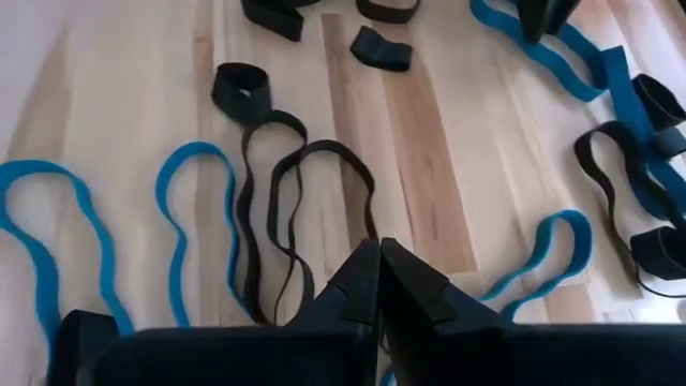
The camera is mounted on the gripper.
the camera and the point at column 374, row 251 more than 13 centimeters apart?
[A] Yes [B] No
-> B
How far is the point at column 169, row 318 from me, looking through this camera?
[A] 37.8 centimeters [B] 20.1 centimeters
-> B
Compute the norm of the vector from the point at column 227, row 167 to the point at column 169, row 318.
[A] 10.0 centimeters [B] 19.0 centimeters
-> A
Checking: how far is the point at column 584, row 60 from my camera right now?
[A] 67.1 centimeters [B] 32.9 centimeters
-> B
